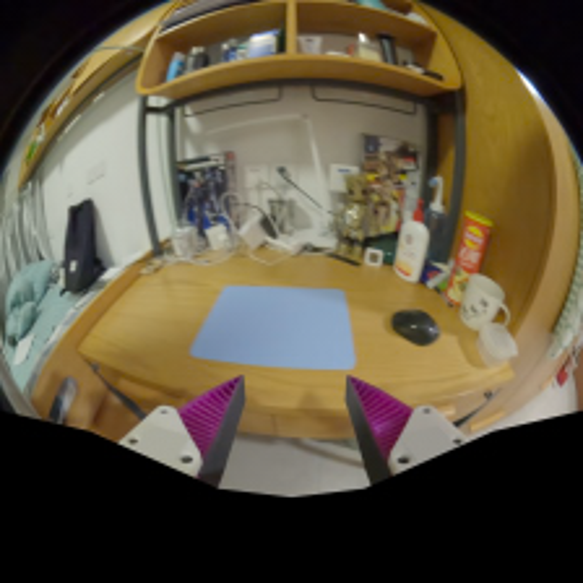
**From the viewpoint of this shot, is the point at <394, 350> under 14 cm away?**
no

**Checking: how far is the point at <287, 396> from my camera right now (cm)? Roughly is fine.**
~28 cm

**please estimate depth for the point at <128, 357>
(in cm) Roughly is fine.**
~32 cm

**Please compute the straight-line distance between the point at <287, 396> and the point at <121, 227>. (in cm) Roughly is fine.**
~109 cm

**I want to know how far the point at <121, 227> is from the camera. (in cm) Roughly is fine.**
~84 cm

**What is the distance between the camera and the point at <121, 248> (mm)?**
~896 mm

